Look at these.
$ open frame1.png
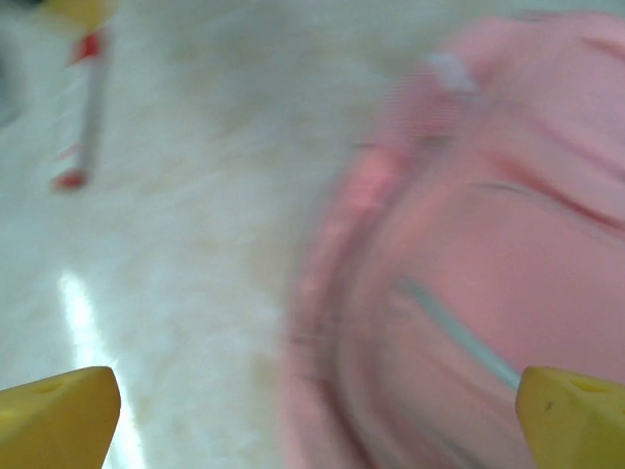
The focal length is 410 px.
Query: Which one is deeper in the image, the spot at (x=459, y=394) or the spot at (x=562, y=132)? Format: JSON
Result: {"answer": "spot at (x=562, y=132)"}
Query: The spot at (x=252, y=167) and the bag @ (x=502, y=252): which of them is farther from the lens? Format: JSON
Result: {"answer": "spot at (x=252, y=167)"}
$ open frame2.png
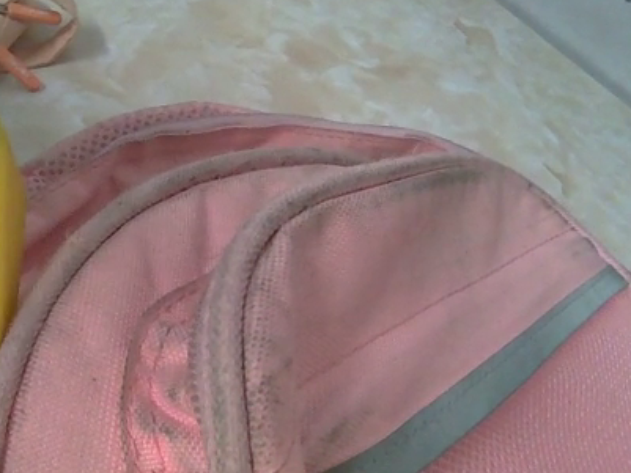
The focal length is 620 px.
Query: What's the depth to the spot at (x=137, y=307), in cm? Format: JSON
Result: {"answer_cm": 11}
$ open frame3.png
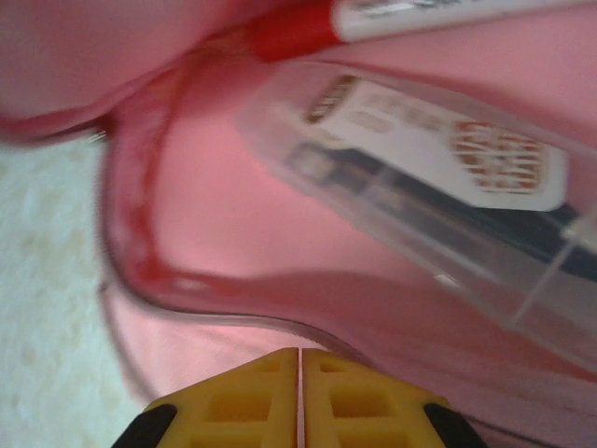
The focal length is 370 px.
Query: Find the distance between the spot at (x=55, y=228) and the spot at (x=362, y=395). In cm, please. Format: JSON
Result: {"answer_cm": 37}
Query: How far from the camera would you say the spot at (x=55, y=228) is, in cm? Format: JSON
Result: {"answer_cm": 35}
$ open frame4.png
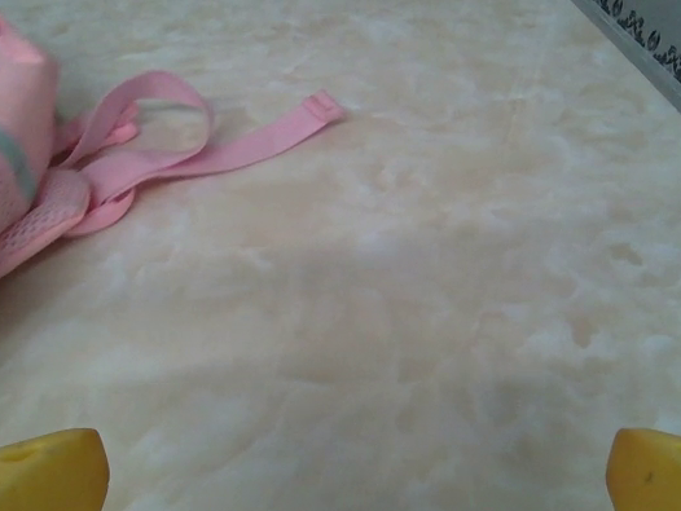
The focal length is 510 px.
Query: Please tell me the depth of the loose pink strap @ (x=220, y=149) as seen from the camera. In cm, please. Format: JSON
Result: {"answer_cm": 27}
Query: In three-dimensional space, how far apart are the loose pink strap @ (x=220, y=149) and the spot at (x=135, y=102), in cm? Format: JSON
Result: {"answer_cm": 5}
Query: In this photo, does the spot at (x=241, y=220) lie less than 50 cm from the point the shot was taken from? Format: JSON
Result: {"answer": true}
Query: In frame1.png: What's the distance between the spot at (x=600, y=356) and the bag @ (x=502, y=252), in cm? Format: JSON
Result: {"answer_cm": 7}
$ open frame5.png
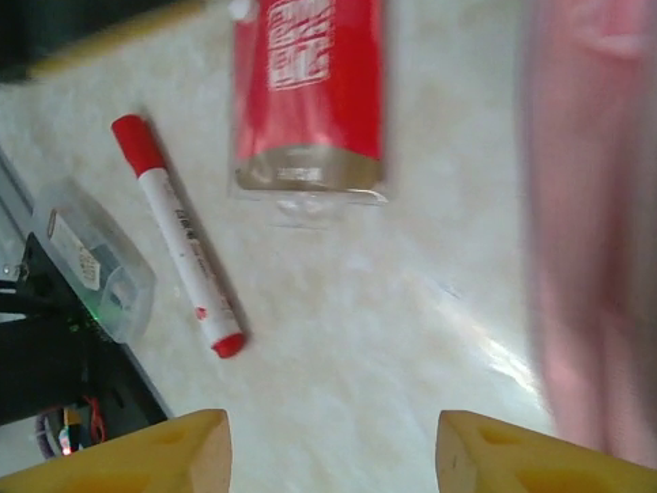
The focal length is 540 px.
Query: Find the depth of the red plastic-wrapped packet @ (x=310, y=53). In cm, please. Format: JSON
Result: {"answer_cm": 21}
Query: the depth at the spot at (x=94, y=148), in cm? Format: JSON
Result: {"answer_cm": 34}
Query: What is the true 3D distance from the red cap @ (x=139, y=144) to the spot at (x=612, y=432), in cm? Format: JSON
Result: {"answer_cm": 25}
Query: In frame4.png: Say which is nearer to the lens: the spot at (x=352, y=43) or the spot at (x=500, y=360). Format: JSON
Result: {"answer": "spot at (x=500, y=360)"}
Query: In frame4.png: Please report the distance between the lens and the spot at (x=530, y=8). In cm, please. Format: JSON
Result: {"answer_cm": 36}
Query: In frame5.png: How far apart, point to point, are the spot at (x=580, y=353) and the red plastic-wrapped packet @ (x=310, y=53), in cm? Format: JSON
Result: {"answer_cm": 15}
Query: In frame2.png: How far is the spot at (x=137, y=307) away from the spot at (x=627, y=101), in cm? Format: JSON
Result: {"answer_cm": 49}
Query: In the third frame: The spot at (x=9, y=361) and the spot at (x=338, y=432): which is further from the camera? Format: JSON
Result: {"answer": "spot at (x=9, y=361)"}
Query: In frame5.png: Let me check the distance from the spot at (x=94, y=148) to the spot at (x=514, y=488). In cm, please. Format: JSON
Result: {"answer_cm": 34}
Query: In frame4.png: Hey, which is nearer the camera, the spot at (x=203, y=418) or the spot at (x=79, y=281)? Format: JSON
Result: {"answer": "spot at (x=203, y=418)"}
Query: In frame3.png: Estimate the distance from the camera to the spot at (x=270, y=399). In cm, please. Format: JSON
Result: {"answer_cm": 7}
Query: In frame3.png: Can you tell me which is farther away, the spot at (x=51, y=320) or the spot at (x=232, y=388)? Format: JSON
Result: {"answer": "spot at (x=51, y=320)"}
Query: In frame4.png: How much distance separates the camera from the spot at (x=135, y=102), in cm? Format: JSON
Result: {"answer_cm": 28}
